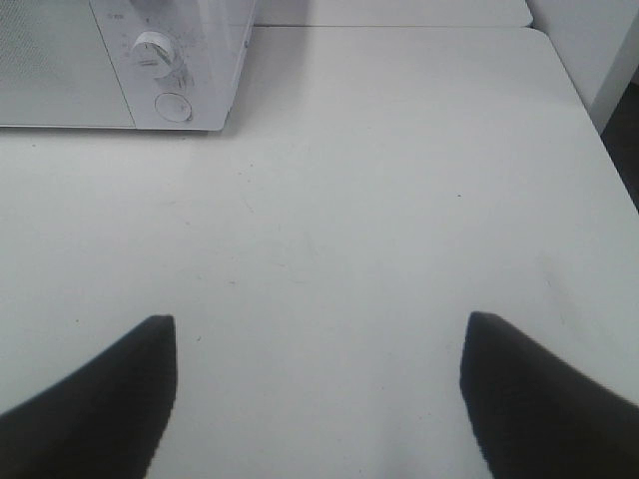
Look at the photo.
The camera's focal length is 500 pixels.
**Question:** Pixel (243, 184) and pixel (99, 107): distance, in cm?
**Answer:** Somewhere around 16.6 centimeters.

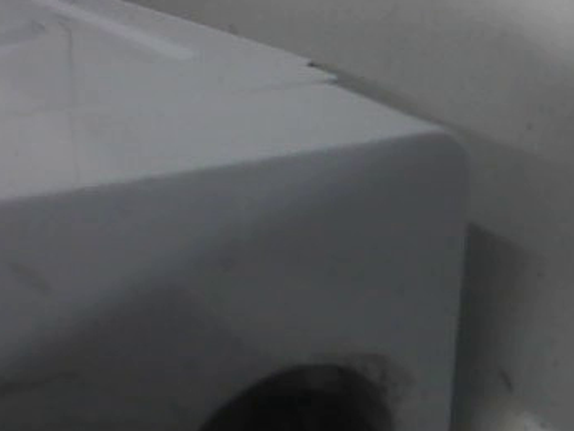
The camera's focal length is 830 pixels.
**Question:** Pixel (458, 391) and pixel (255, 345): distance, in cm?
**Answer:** Somewhere around 6.1 centimeters.

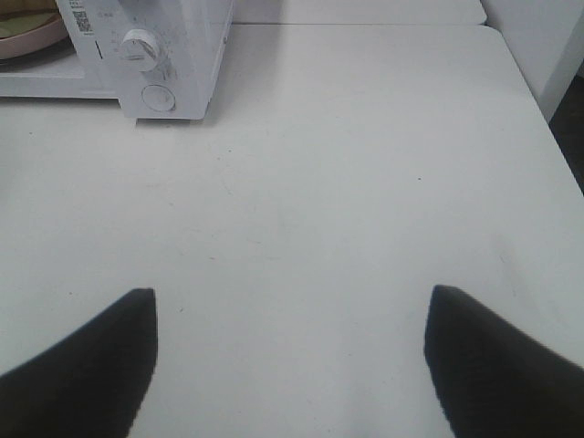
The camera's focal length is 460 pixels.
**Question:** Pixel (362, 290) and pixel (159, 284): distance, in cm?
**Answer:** Somewhere around 17.9 centimeters.

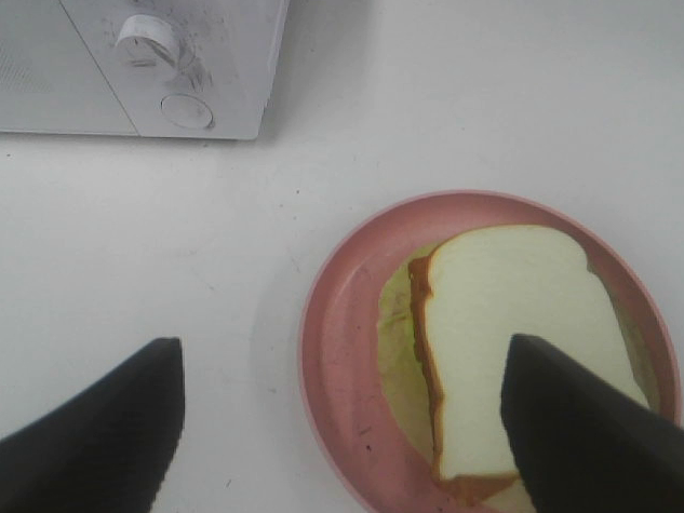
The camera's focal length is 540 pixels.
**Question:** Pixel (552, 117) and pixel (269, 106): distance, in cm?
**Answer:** Somewhere around 22.5 centimeters.

